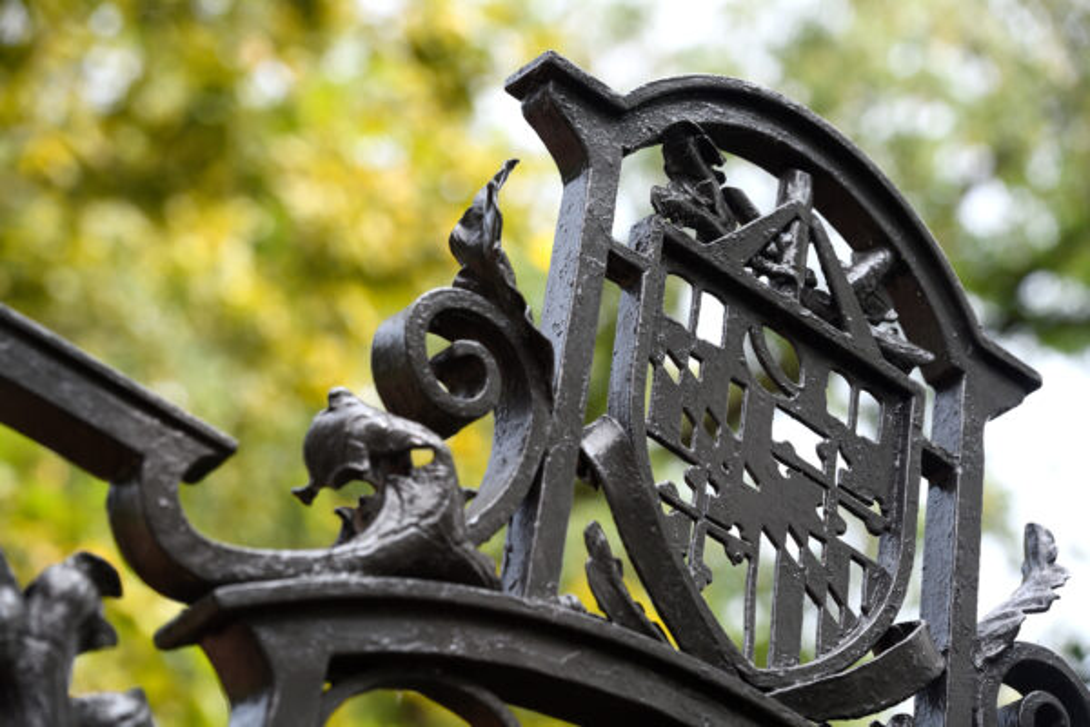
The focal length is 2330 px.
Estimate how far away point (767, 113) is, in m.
2.139
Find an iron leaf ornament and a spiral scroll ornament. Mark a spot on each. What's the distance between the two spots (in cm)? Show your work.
Iron leaf ornament: at (493, 260), depth ≈ 184.3 cm
Spiral scroll ornament: at (473, 364), depth ≈ 183.8 cm
Difference in the image plane ≈ 8.4 cm
Depth difference = 184.3 − 183.8 = 0.5 cm
Straight-line distance = √(difference in the image plane² + depth difference²) = √(8.4² + 0.5²) = 8.4 cm
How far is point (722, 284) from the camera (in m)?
2.050
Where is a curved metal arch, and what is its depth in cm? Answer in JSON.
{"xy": [772, 151], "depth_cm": 215.3}
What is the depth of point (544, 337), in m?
1.860
